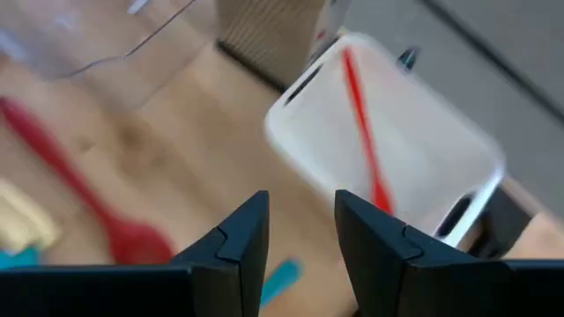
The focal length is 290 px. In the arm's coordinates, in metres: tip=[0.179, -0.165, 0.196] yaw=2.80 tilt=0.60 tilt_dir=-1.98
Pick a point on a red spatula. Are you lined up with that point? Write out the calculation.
Red spatula: pixel (139, 246)
Spot straight below the gripper: (282, 218)
Gap right in the image ≈ -0.142 m
Gap up in the image ≈ -0.028 m
Image right, in the arm's axes = (cos(yaw), sin(yaw)) = (cos(2.80), sin(2.80)) = (-0.942, 0.335)
Image up, in the arm's axes = (-sin(yaw), cos(yaw)) = (-0.335, -0.942)
Move = gap right * image right + gap up * image up = -0.142 * (-0.942, 0.335) + (-0.028) * (-0.335, -0.942) = (0.143, -0.021) m
Target = tip + move = (0.179, -0.165) + (0.143, -0.021) = (0.322, -0.186) m
Length of the move = sqrt(0.143^2 + (-0.021)^2) = 0.145 m
Lined up (within 0.02 m)? 0.145 >= 0.02, so no
